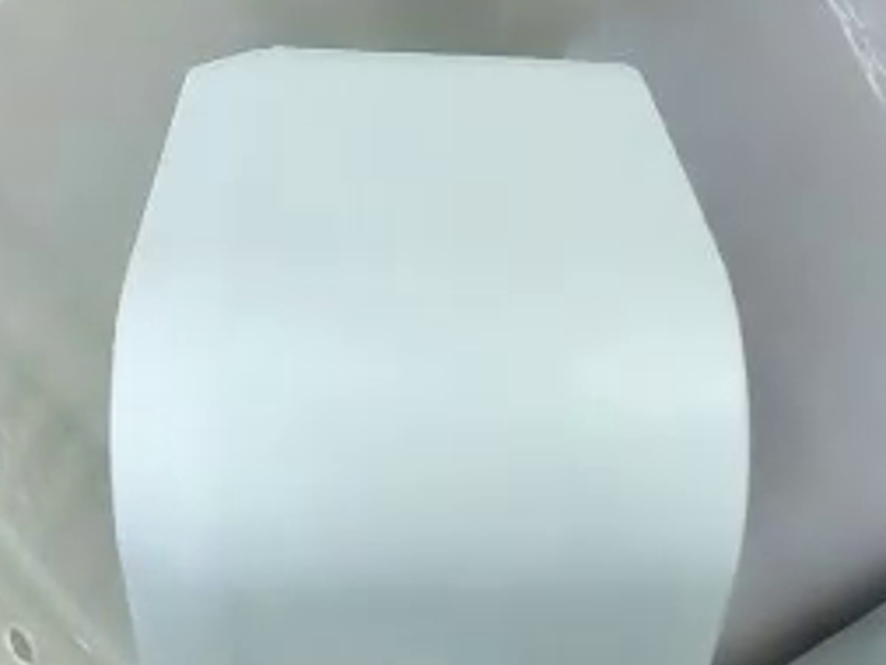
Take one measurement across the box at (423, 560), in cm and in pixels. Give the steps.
True size ≈ 4.9 cm
Endpoints: (124, 560), (737, 560)
Size in the image = 737 − 124 = 613 px
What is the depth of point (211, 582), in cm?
9.7
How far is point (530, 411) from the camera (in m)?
0.093
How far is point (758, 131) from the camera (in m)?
0.188
